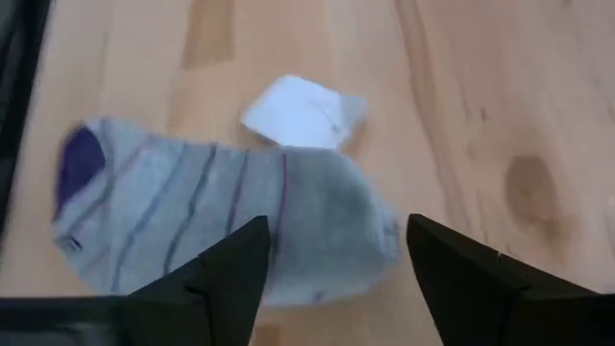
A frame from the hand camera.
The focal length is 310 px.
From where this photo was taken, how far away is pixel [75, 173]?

13.8 centimeters.

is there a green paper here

No.

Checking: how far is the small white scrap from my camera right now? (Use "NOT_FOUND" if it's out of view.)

13.7 centimeters.

